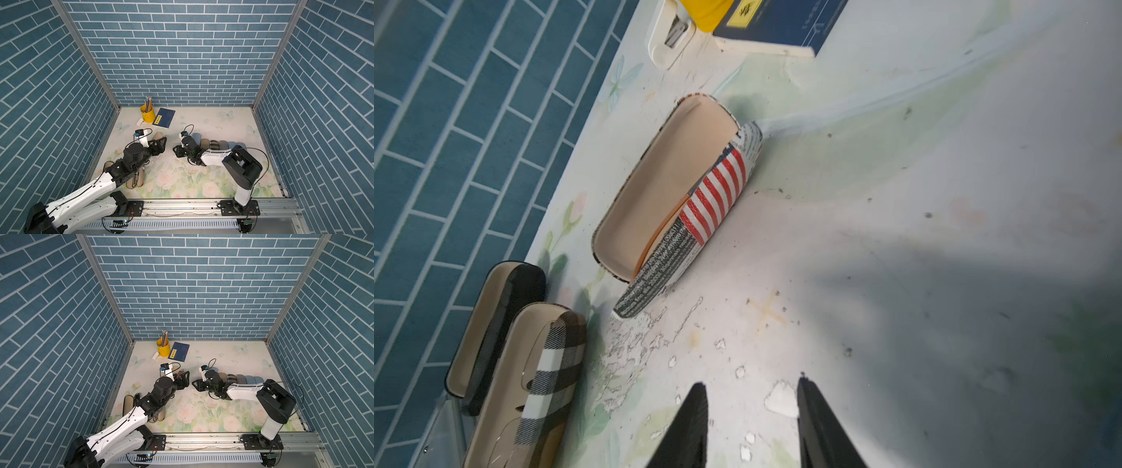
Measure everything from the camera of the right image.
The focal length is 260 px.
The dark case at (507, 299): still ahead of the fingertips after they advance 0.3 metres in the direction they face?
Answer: No
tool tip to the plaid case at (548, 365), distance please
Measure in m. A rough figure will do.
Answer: 0.21 metres
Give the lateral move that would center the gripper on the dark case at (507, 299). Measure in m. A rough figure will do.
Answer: Left 0.27 metres
